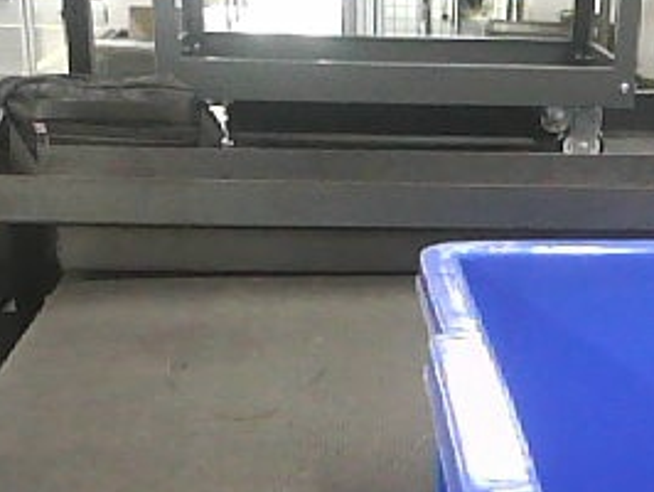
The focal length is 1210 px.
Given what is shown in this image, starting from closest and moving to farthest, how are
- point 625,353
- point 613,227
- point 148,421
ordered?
point 625,353 → point 148,421 → point 613,227

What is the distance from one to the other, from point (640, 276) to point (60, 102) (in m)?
1.03

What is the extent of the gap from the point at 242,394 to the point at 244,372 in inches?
1.56

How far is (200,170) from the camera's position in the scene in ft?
3.81

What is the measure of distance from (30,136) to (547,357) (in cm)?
95.7

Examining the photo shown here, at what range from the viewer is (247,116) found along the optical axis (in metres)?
1.78

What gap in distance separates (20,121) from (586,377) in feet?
3.20

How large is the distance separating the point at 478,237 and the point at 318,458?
0.37 meters

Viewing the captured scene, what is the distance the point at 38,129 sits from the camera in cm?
141.5

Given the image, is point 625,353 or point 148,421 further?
point 148,421

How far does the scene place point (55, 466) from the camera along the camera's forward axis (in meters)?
0.73

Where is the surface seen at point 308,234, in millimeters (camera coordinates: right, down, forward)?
(-16, -9, 1067)

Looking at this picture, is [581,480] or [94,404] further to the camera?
[94,404]

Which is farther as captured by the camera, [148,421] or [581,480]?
[148,421]

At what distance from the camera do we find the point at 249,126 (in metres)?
1.78

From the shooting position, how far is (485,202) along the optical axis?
103.8 centimetres

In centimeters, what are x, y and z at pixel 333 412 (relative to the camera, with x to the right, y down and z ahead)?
(0.4, 10.8, 79.2)

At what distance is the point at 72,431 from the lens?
781mm

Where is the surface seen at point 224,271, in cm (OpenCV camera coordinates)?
(-8.8, 2.3, 107.6)

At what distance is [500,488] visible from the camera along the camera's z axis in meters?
0.34

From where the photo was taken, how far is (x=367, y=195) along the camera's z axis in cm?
104.8

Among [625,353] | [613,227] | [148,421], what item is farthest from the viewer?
[613,227]

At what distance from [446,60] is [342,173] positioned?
0.84 m
